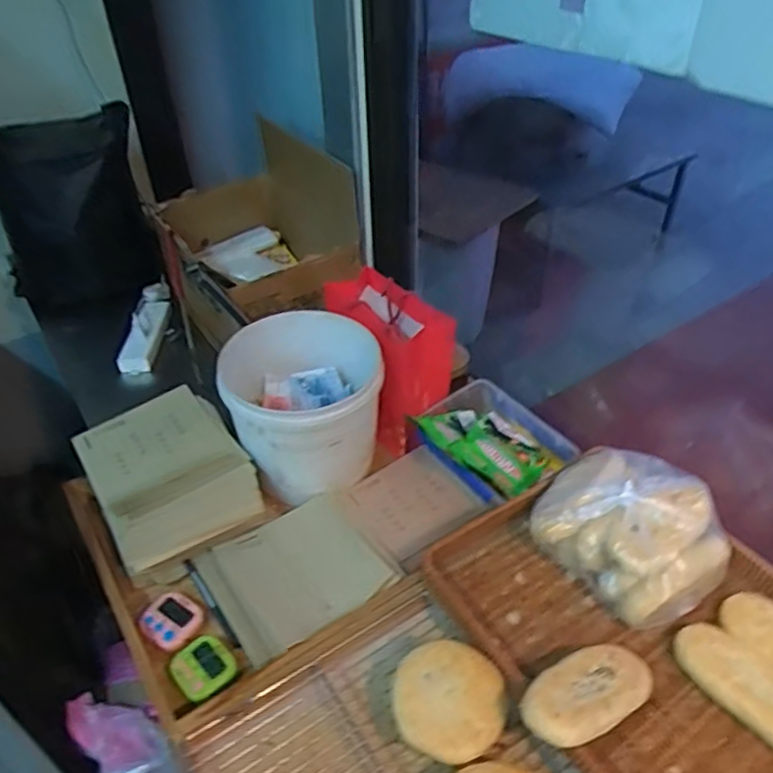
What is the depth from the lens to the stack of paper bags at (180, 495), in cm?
89.1
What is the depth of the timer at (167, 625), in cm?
76.9
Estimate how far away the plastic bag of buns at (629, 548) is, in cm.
73.6
